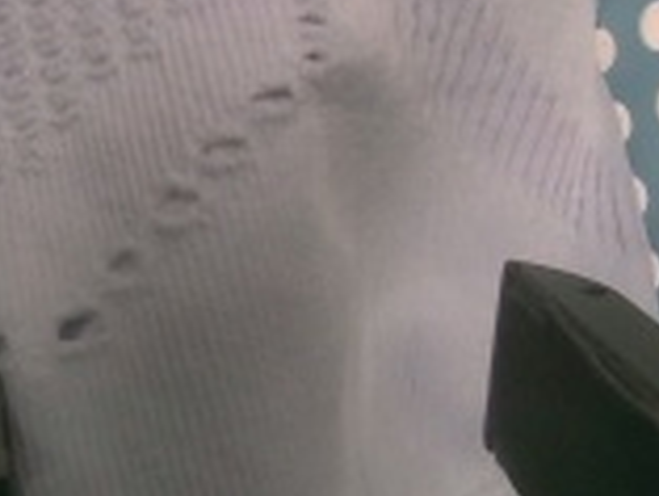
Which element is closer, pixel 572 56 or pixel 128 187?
pixel 128 187

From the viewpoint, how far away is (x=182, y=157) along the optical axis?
8.2 cm

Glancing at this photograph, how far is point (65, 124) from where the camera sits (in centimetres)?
8.1

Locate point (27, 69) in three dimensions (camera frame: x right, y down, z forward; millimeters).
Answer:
(-28, -16, 81)

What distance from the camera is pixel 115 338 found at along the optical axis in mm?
81

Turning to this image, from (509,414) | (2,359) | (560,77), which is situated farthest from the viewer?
(560,77)

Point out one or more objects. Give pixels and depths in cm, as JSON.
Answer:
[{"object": "garment", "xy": [232, 90], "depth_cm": 8.3}]

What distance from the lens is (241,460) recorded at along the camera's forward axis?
85 millimetres

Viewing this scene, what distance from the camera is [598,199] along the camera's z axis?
0.562ft

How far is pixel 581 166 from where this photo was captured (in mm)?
165

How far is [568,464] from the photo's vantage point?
0.293 feet

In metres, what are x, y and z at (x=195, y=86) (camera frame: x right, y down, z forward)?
(-0.012, -0.015, 0.083)

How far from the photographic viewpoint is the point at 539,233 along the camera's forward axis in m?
0.163

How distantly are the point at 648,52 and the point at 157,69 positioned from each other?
12.7 centimetres

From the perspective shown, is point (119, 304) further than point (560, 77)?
No

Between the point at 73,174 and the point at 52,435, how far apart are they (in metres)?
0.024
